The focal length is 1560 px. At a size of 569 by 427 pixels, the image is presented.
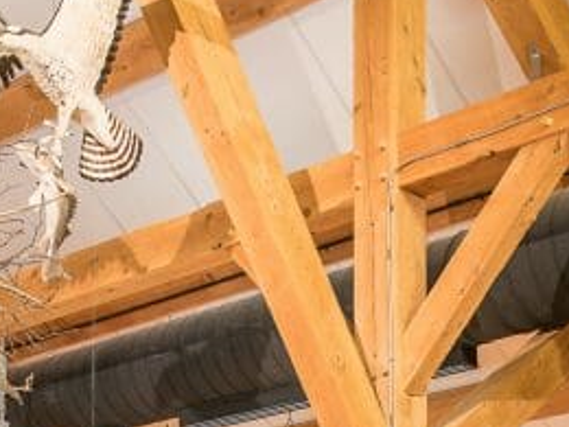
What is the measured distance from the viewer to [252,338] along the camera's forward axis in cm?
563

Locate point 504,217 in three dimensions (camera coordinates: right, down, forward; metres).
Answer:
(0.60, 0.01, 4.31)

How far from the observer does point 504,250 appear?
4343 millimetres

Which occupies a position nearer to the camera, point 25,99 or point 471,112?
point 471,112

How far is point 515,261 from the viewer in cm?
485

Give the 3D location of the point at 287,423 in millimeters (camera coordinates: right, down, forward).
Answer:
(15, 987, 7337)

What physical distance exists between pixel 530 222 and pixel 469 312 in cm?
31

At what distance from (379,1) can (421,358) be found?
1.08 m

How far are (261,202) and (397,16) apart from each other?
0.71 metres

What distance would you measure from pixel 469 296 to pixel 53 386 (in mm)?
2677

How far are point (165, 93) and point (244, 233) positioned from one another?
1.80 m

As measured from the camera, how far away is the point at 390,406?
4469mm

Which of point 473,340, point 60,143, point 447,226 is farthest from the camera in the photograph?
point 447,226

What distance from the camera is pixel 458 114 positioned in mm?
4555

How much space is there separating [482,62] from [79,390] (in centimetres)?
213

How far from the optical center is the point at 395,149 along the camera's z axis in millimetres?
4664

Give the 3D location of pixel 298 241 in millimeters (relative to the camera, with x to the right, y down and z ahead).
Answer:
(41, 82, 4500)

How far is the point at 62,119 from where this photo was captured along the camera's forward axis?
4125 mm

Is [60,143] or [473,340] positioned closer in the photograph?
[60,143]

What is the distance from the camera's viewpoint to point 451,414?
492cm

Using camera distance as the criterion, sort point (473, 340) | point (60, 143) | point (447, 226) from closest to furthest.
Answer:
point (60, 143), point (473, 340), point (447, 226)

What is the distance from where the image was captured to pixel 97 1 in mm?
4074

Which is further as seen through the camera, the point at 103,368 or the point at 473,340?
the point at 103,368
